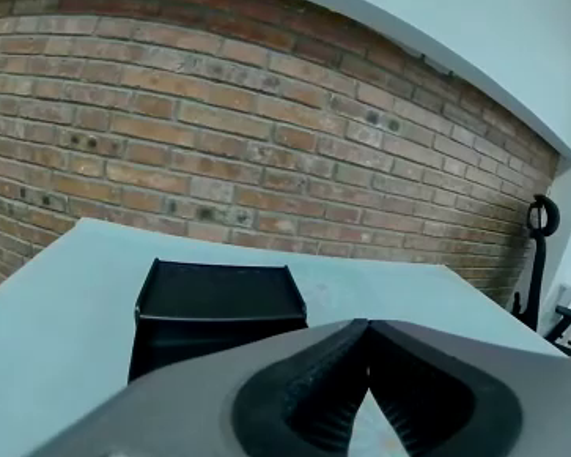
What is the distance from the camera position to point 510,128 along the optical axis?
594mm

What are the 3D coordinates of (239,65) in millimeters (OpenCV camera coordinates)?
(-131, -383, 516)

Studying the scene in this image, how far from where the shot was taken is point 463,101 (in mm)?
558

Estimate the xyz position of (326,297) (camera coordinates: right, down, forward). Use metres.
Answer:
(0.088, 0.158, 0.534)

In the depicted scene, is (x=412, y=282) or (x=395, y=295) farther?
(x=412, y=282)

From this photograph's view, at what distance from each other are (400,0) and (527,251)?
1.327m

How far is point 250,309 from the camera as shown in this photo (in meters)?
0.363

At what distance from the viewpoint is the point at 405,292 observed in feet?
1.915

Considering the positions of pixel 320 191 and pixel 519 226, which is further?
pixel 519 226

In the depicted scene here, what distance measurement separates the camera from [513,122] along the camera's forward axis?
1.916ft

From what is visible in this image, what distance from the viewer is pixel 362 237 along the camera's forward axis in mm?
702

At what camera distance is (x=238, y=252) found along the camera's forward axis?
2.124 ft

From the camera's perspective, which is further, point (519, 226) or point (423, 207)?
point (519, 226)

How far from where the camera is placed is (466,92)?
0.546 m

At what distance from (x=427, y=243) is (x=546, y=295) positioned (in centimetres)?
83.8

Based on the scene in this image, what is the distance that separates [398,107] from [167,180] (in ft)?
2.139

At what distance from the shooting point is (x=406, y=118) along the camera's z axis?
58.0 cm

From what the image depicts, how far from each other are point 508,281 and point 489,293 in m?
0.155

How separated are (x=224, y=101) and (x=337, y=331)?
589 mm

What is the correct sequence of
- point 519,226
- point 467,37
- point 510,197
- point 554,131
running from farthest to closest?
point 519,226
point 510,197
point 554,131
point 467,37

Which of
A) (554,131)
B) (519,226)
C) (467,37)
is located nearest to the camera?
(467,37)

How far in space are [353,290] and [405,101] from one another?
1.810 ft

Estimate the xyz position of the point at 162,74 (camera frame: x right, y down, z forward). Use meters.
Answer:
(-0.318, -0.352, 0.513)
